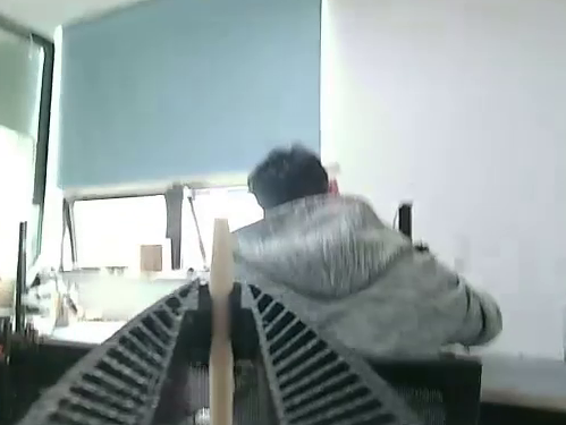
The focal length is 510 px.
The camera depth at the spot at (353, 155) is 1.96 meters.
The depth of the spot at (303, 49) is 2.20 meters.
The actual distance between the spot at (73, 16) and the spot at (303, 49) is close to 1.58 meters.
From the viewpoint of this photo, the spot at (73, 16) is 2.96 meters away.
From the lens, the spot at (461, 112) is about 1.79 meters away.
